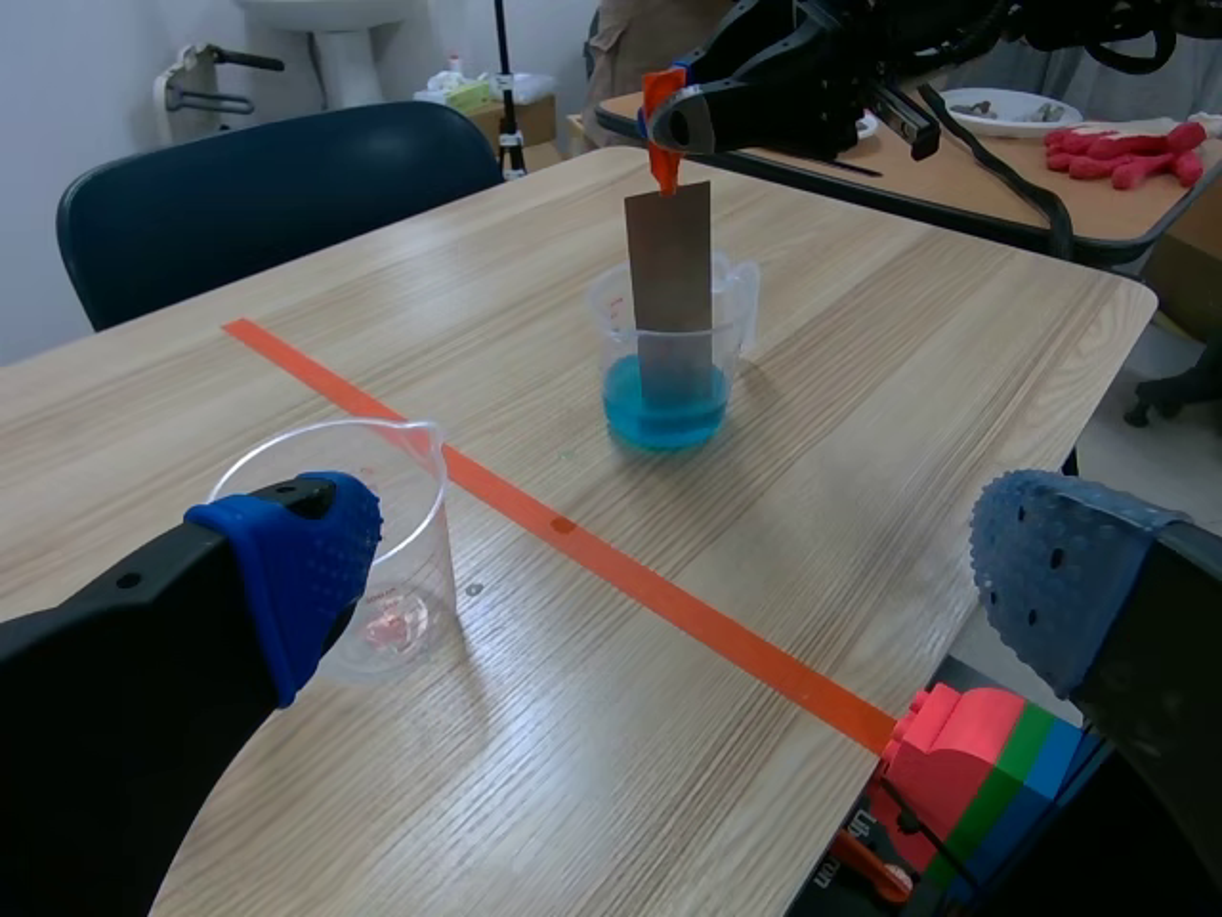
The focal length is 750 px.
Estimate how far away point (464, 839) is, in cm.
27.5
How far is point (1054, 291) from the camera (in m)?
0.608
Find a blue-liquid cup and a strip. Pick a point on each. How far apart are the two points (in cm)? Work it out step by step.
Blue-liquid cup: at (669, 405), depth ≈ 42.0 cm
Strip: at (850, 715), depth ≈ 31.3 cm
Difference in the image plane ≈ 15.5 cm
Depth difference = 42.0 - 31.3 = 10.7 cm
Distance = √(difference in the image plane² + depth difference²) = √(15.5² + 10.7²) = 18.8 cm
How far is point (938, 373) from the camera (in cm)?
51.4
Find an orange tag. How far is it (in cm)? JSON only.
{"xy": [659, 85], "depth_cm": 32.8}
